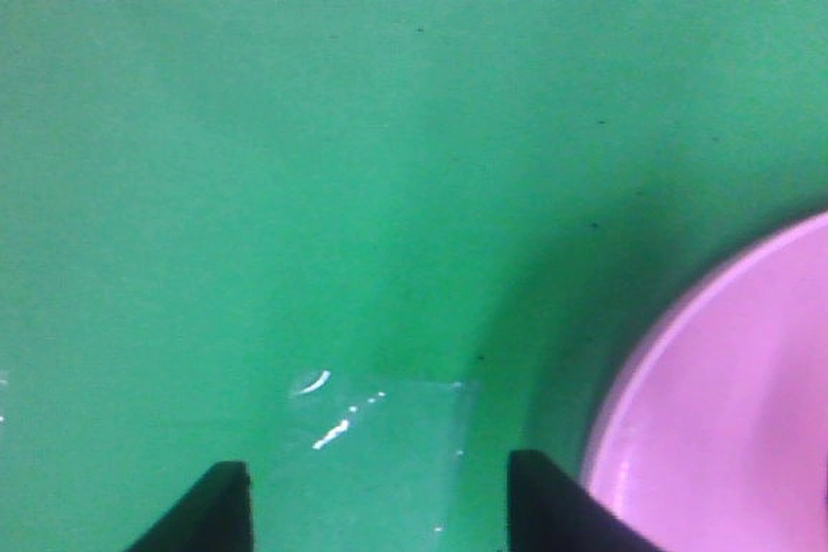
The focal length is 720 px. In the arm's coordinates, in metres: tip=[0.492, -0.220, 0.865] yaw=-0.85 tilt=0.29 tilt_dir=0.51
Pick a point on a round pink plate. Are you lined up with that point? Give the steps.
Round pink plate: at (729, 431)
Spot straight below the gripper: (340, 398)
Offset right in the image ≈ 0.118 m
Offset up in the image ≈ -0.010 m
Image right, in the arm's axes = (cos(yaw), sin(yaw)) = (cos(-0.85), sin(-0.85)) = (0.660, -0.751)
Image up, in the arm's axes = (-sin(yaw), cos(yaw)) = (0.751, 0.660)
Move = offset right × image right + offset up × image up = 0.118 × (0.660, -0.751) + (-0.010) × (0.751, 0.660) = (0.070, -0.095) m
Goal = tip + move = (0.492, -0.220) + (0.070, -0.095) = (0.562, -0.315) m
Distance to move = √(0.070² + (-0.095)²) = 0.118 m
Lined up (within 0.02 m)? 0.118 ≥ 0.02, so no
